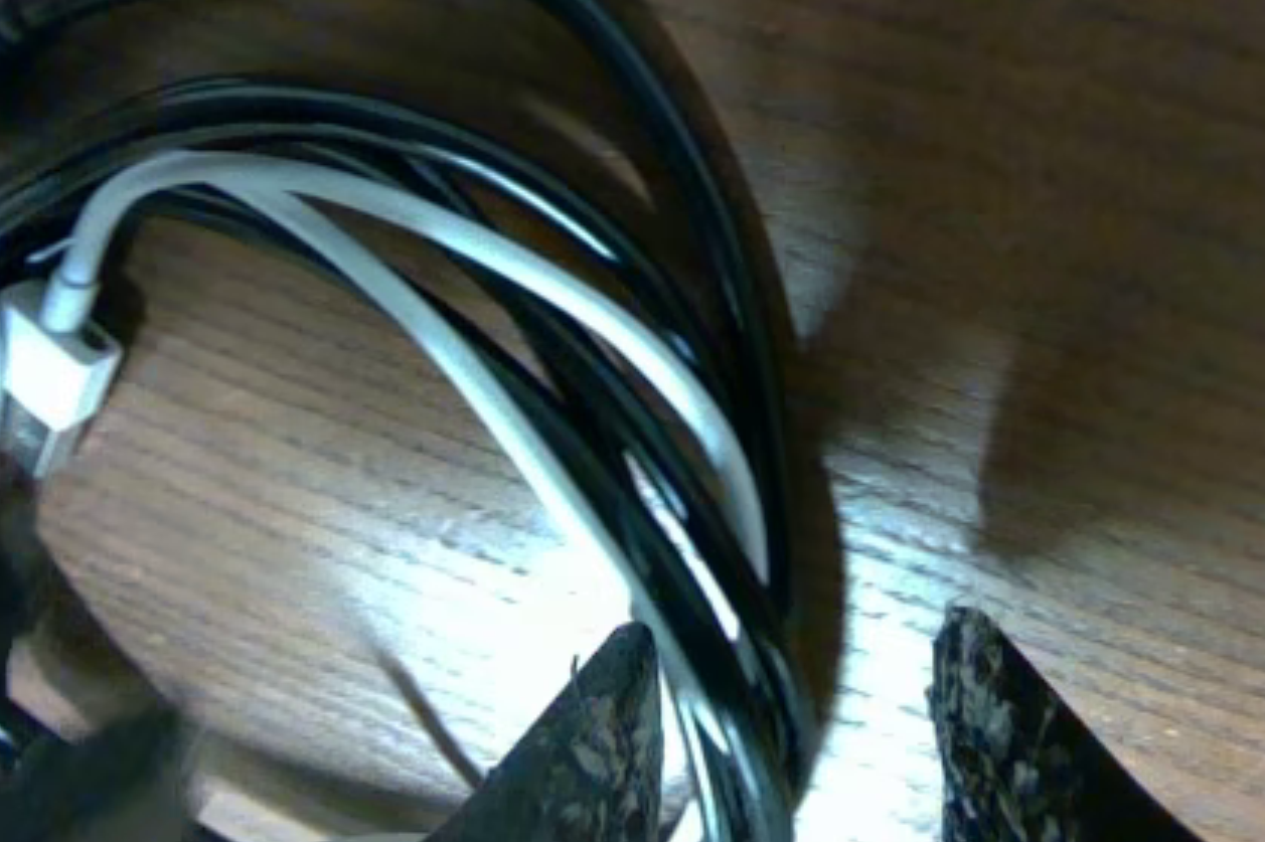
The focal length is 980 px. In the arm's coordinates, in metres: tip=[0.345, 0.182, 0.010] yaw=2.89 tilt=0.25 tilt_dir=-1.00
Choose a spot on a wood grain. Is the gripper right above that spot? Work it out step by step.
Wood grain: at (1239, 116)
Spot straight below the gripper: (797, 654)
Error right in the image ≈ 0.040 m
Error up in the image ≈ 0.058 m
Image right, in the arm's axes = (cos(yaw), sin(yaw)) = (cos(2.89), sin(2.89)) = (-0.969, 0.249)
Image up, in the arm's axes = (-sin(yaw), cos(yaw)) = (-0.249, -0.969)
Move = error right × image right + error up × image up = 0.040 × (-0.969, 0.249) + 0.058 × (-0.249, -0.969) = (-0.053, -0.046) m
Goal = tip + move = (0.345, 0.182) + (-0.053, -0.046) = (0.292, 0.136) m
Distance to move = √((-0.053)² + (-0.046)²) = 0.070 m
Lined up (within 0.02 m)? 0.070 ≥ 0.02, so no
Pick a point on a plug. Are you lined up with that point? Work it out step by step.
Plug: at (64, 366)
Spot straight below the gripper: (797, 654)
Error right in the image ≈ -0.088 m
Error up in the image ≈ 0.029 m
Image right, in the arm's axes = (cos(yaw), sin(yaw)) = (cos(2.89), sin(2.89)) = (-0.969, 0.249)
Image up, in the arm's axes = (-sin(yaw), cos(yaw)) = (-0.249, -0.969)
Move = error right × image right + error up × image up = -0.088 × (-0.969, 0.249) + 0.029 × (-0.249, -0.969) = (0.078, -0.050) m
Goal = tip + move = (0.345, 0.182) + (0.078, -0.050) = (0.423, 0.132) m
Distance to move = √(0.078² + (-0.050)²) = 0.093 m
Lined up (within 0.02 m)? 0.093 ≥ 0.02, so no
